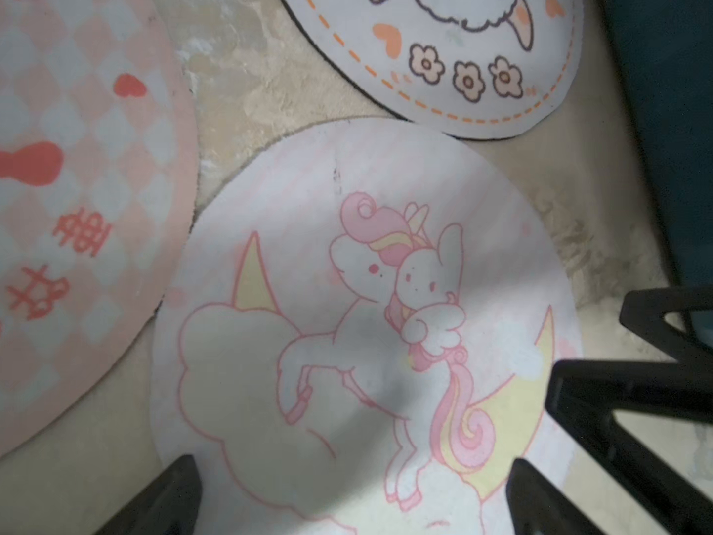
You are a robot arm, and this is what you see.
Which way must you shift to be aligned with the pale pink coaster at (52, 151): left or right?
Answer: Left.
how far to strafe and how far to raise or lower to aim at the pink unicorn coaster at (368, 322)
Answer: Right 2 millimetres, then up 23 millimetres.
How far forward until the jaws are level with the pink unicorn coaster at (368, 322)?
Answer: 40 millimetres.
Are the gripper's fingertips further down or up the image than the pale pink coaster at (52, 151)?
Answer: Down.
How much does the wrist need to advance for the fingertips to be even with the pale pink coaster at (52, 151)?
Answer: 34 millimetres.
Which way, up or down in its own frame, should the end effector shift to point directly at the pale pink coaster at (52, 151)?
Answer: Up.
